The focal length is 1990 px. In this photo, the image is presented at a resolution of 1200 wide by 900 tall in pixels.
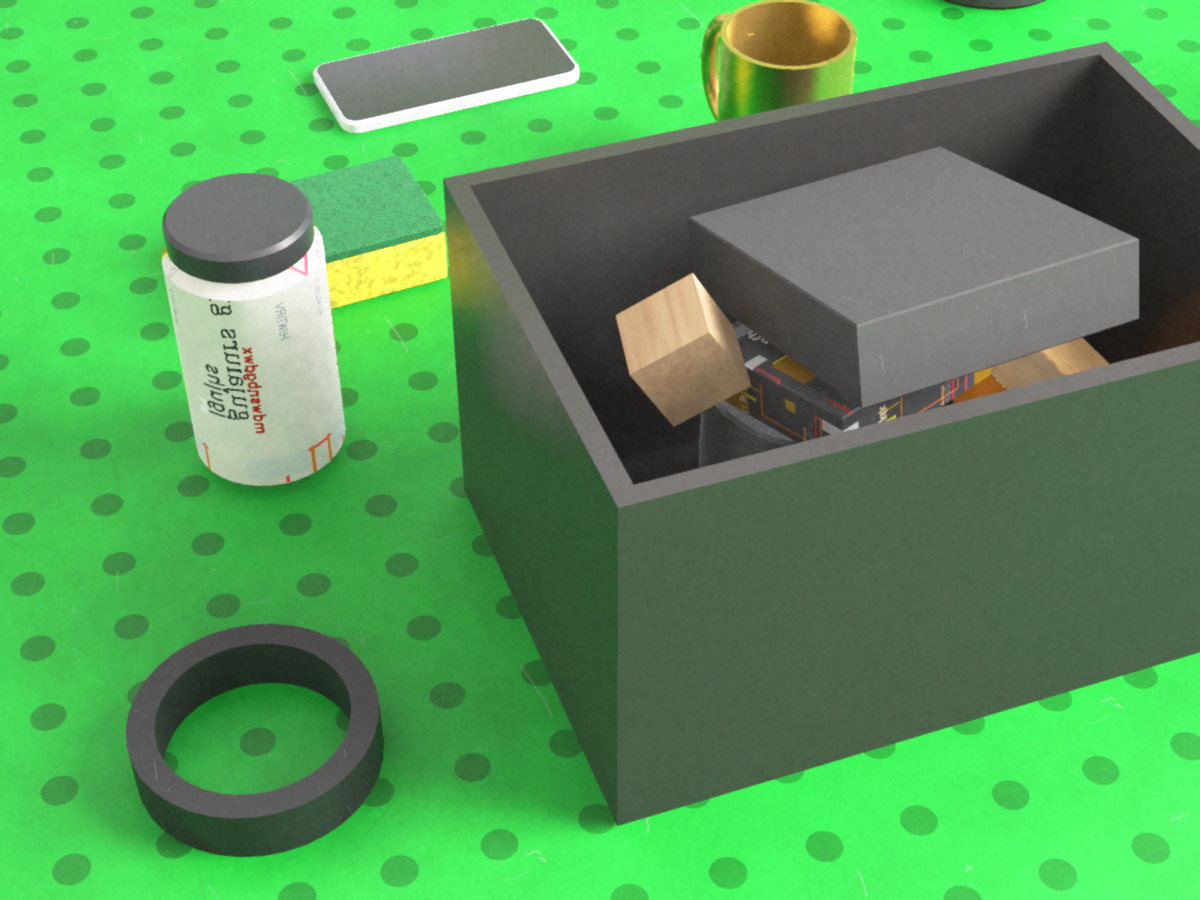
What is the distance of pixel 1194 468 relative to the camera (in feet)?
2.444

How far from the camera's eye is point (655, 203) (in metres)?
0.823

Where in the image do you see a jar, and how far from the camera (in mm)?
(254, 328), 837 mm

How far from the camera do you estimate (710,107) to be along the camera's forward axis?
3.546 feet

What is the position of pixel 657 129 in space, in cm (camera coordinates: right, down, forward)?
(3.2, -18.0, 112.0)

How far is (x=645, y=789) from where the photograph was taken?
75.5 cm

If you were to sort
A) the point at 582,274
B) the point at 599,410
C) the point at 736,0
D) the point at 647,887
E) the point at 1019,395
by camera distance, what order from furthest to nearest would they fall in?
the point at 736,0, the point at 599,410, the point at 582,274, the point at 647,887, the point at 1019,395

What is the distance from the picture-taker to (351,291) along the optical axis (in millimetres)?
997

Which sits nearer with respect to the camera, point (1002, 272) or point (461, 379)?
point (1002, 272)

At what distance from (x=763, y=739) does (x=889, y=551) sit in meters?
0.097

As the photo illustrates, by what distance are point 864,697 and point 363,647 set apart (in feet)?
0.695

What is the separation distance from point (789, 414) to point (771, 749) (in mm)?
129

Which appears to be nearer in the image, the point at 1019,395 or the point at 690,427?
the point at 1019,395

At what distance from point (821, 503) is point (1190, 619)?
21.3cm

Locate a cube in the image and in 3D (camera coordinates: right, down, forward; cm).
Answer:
[682, 350], at (3.1, -3.7, 74.4)

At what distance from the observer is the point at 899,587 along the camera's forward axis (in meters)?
0.729

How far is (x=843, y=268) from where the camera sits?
73.8 centimetres

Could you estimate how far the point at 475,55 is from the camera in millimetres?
1164

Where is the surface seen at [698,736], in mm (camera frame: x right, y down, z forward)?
(37, 107, 745)
